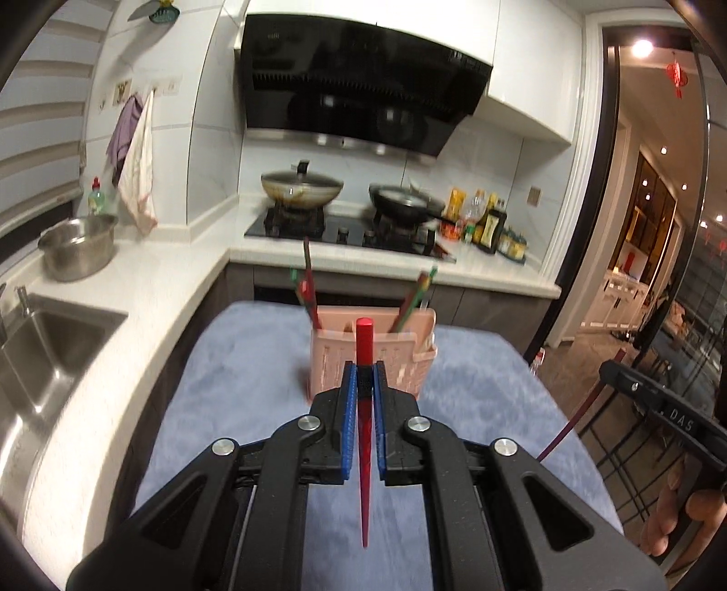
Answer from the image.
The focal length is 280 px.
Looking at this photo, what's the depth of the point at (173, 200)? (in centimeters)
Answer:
That's 65 centimeters.
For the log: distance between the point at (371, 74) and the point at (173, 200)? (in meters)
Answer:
Approximately 0.77 meters.
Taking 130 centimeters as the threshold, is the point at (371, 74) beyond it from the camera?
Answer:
No.
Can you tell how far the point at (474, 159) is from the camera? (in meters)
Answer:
Approximately 1.28 meters.
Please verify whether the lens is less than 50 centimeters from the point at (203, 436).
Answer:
Yes.
